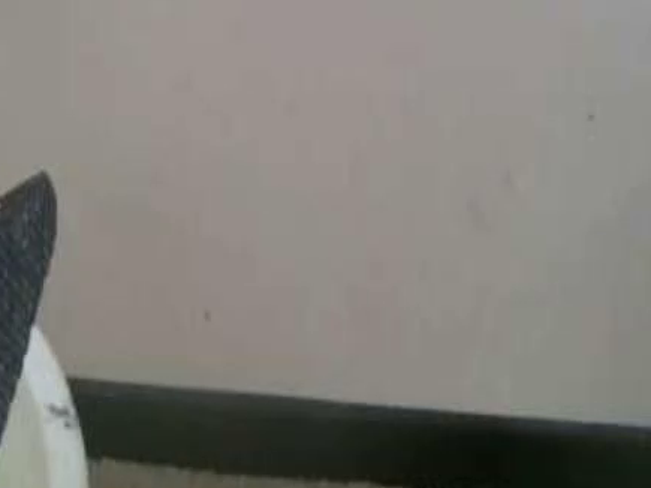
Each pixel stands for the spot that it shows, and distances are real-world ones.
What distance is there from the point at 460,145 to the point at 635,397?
0.229m

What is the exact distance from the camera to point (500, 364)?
0.566 m

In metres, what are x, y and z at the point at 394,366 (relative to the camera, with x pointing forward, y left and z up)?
(0.564, -0.052, -0.069)

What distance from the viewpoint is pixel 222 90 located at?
0.462m

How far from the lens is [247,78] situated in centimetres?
45.8

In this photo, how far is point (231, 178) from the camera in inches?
19.28

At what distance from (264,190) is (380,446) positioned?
0.199m

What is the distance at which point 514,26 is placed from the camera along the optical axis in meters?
0.448

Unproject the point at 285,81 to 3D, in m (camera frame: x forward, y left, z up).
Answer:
(0.460, 0.026, 0.078)

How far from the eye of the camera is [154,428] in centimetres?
57.9

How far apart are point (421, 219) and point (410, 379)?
0.361ft

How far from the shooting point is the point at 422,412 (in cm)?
58.4

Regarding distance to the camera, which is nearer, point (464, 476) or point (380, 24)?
point (380, 24)

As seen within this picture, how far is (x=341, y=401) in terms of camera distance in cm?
57.9

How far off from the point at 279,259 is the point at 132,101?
0.133 meters

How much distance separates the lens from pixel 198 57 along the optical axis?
1.480 ft

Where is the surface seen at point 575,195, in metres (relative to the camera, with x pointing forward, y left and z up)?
(0.503, -0.170, 0.026)

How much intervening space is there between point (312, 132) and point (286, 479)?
0.238 meters

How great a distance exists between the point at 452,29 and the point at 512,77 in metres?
0.047
